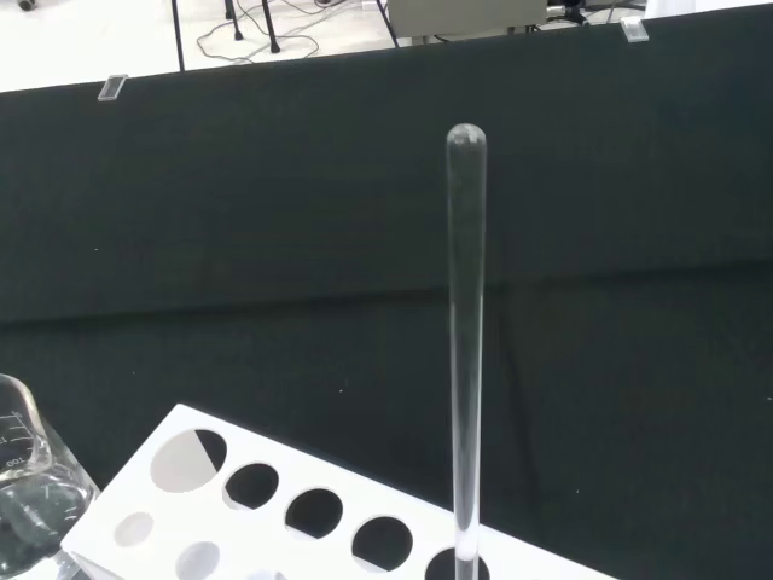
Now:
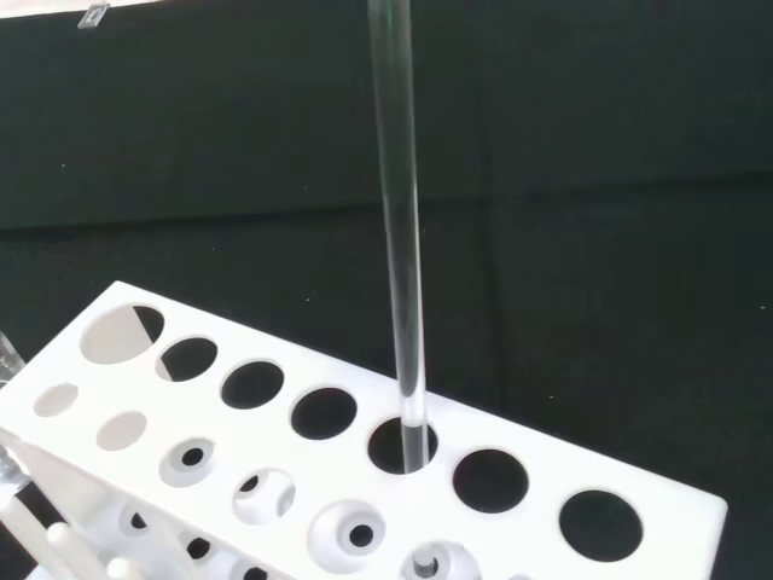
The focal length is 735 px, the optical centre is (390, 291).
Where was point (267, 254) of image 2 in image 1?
[298, 343]
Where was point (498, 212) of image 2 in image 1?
[514, 299]
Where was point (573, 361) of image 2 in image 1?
[593, 455]
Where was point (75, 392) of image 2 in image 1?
[150, 521]
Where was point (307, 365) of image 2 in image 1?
[363, 494]
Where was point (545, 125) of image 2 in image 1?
[553, 208]
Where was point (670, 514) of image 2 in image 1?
out of view
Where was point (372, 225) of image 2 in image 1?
[396, 312]
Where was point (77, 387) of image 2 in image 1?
[152, 516]
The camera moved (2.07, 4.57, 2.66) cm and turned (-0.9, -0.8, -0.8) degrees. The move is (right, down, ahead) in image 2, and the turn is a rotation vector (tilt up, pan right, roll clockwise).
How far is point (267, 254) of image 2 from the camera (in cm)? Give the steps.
In image 1: (298, 343)
Lens distortion: small
Without the rotation = (298, 343) rotated by (0.9, 0.8, 0.8) degrees = (308, 330)
Disparity in y = 330 - 254 = 76 px
Pixels from centre = 330 - 291 = 39 px
Depth = (focal length * move down - pixels from centre * move ahead) / disparity = (735 * 4.57 - 39 * 2.66) / 76 = (3358.95 - 103.74) / 76 = 3255.21 / 76 = 42.8 cm
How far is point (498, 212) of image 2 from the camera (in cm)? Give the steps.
In image 1: (514, 299)
Lens distortion: small
Without the rotation = (514, 299) rotated by (0.9, 0.8, 0.8) degrees = (525, 289)
Disparity in y = 289 - 212 = 77 px
Pixels from centre = 289 - 291 = -2 px
Depth = (focal length * move down - pixels from centre * move ahead) / disparity = (735 * 4.57 - (-2) * 2.66) / 77 = (3358.95 - (-5.32)) / 77 = 3364.27 / 77 = 43.7 cm
